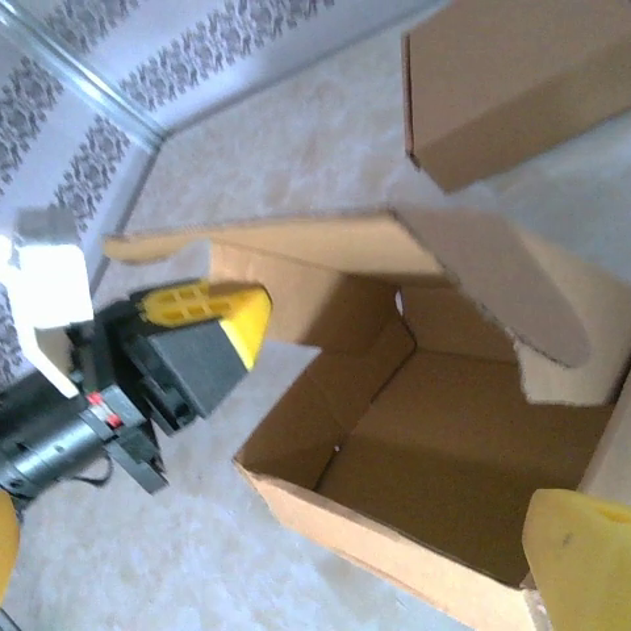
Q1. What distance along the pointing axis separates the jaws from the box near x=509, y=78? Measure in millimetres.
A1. 301 mm.

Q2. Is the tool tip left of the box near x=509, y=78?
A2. Yes.

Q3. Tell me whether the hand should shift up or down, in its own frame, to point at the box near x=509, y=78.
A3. Up.

